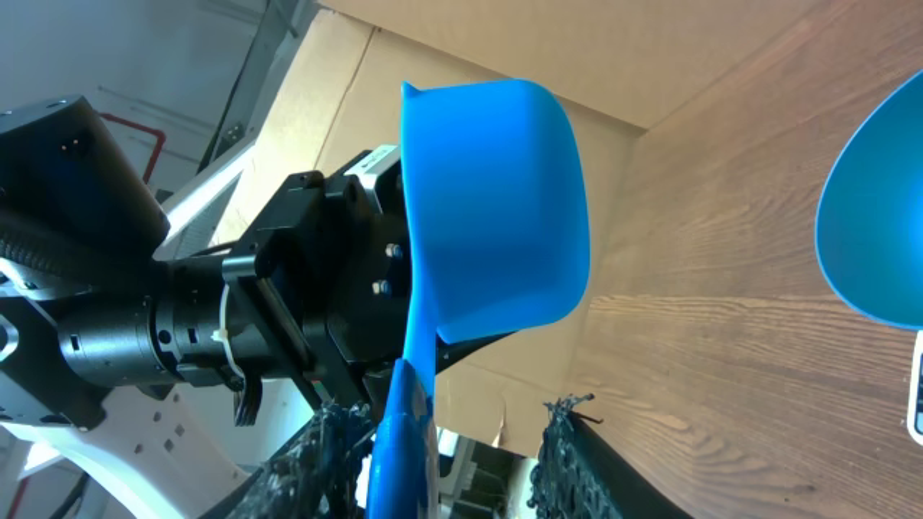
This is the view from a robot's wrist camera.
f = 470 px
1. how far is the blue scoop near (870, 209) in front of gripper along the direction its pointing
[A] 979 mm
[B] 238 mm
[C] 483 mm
[B]
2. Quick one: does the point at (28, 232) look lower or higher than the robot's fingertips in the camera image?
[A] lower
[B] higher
[B]
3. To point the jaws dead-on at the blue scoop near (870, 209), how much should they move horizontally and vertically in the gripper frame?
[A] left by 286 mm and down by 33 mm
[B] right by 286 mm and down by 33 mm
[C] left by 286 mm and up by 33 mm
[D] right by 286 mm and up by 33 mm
[B]
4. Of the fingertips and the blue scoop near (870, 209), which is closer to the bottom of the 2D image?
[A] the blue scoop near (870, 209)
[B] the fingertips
[B]
